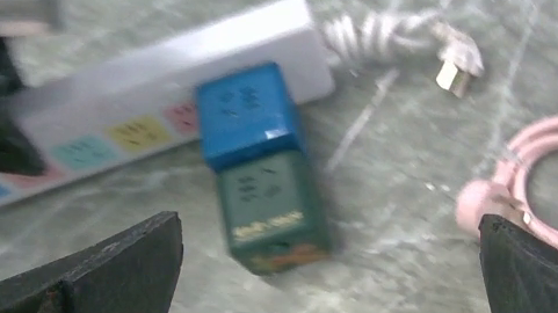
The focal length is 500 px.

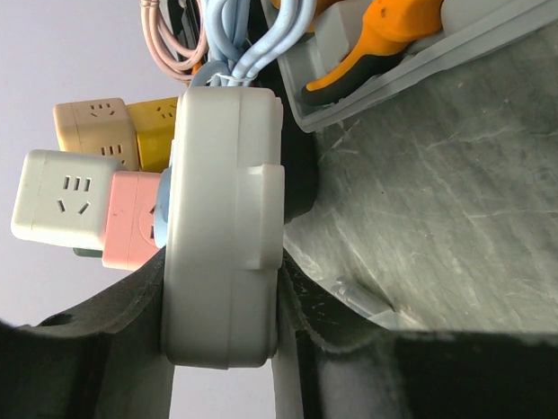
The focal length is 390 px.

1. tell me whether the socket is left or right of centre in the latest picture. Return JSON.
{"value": "left"}
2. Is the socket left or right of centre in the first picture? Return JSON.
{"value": "left"}
